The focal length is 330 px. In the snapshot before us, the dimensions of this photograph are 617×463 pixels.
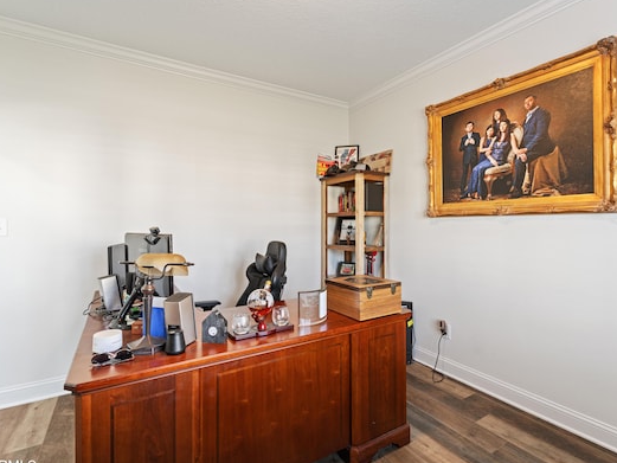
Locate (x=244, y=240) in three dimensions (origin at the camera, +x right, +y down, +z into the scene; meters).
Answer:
(-0.61, 0.09, 3.10)

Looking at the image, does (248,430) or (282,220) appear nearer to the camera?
(248,430)

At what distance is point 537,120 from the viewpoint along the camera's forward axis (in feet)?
6.73

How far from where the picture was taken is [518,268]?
2.18m

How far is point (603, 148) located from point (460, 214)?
3.01 feet

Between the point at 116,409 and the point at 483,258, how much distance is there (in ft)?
7.72

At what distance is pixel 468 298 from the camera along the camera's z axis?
2492mm

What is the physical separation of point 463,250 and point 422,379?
1.07m

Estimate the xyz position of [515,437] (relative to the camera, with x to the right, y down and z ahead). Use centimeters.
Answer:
(120, 119, 186)

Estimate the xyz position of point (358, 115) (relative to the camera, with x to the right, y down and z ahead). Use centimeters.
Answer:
(55, -128, 361)

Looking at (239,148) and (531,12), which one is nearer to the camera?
(531,12)

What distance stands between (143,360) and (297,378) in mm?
635

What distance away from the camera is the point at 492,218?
2318 mm

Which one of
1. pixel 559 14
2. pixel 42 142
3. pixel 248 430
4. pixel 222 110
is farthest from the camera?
pixel 222 110

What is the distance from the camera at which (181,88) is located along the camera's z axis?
282 cm

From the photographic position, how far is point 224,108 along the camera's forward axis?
301 centimetres

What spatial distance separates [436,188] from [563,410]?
5.53 ft

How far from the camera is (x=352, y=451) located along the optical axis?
5.25 feet

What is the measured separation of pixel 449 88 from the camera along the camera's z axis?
2609mm

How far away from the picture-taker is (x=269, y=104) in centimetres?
324

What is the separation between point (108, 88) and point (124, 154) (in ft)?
1.68

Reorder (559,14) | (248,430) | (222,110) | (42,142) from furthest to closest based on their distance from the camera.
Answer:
(222,110), (42,142), (559,14), (248,430)

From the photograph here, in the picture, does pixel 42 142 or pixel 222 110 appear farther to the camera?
pixel 222 110
